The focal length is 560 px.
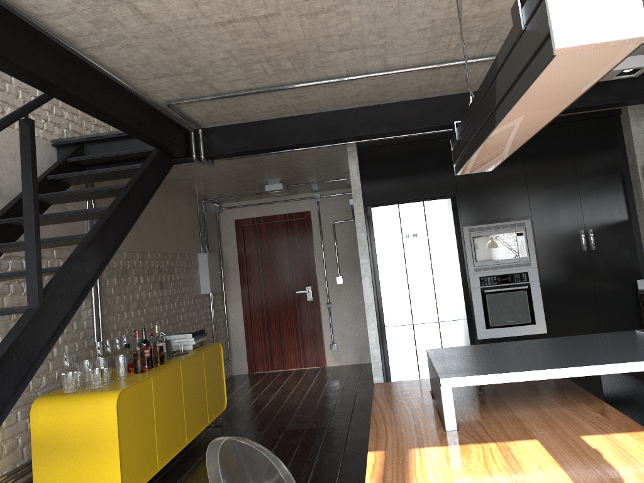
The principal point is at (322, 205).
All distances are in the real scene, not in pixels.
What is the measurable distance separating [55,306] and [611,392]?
2.49 metres

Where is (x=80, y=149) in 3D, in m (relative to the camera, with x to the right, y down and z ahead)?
(-1.78, -0.41, 4.10)

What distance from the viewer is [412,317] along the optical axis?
4882 millimetres

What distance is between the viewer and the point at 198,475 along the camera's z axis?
13.1 ft

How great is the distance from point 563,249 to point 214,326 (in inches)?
177

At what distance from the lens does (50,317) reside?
7.70 ft

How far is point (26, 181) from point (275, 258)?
5.89 metres

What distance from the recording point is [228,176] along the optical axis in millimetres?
6091

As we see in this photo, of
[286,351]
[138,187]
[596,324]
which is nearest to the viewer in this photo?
[138,187]

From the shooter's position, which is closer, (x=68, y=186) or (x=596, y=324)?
(x=68, y=186)

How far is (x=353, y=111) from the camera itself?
395 centimetres

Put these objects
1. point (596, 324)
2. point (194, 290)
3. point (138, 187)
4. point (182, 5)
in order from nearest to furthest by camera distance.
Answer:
point (182, 5) < point (138, 187) < point (596, 324) < point (194, 290)

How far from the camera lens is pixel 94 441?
329cm

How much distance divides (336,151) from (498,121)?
4304mm

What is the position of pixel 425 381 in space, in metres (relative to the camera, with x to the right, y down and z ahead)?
(0.54, 0.92, 2.90)

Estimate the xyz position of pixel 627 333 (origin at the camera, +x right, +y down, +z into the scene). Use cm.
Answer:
(140, 59, 256)

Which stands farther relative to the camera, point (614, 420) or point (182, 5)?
point (182, 5)

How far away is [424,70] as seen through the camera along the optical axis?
126 inches

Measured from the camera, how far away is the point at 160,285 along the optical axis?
580 centimetres

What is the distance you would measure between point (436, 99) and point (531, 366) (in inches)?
89.2

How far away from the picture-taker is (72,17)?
2.24m

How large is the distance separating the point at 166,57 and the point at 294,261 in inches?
219

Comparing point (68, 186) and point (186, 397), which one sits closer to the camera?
point (68, 186)
